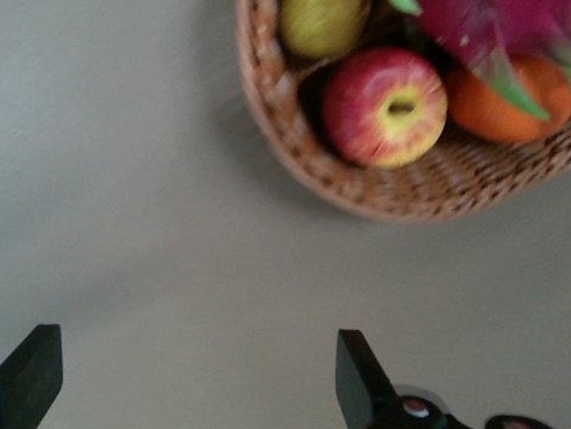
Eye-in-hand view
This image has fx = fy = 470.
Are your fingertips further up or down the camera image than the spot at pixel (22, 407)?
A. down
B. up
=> B
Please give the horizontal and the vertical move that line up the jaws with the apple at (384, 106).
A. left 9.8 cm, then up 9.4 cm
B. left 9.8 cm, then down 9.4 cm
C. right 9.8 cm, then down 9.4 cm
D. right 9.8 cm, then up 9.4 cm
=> D
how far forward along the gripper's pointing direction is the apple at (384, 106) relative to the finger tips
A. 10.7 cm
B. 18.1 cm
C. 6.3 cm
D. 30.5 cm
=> A
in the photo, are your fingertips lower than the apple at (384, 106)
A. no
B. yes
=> B
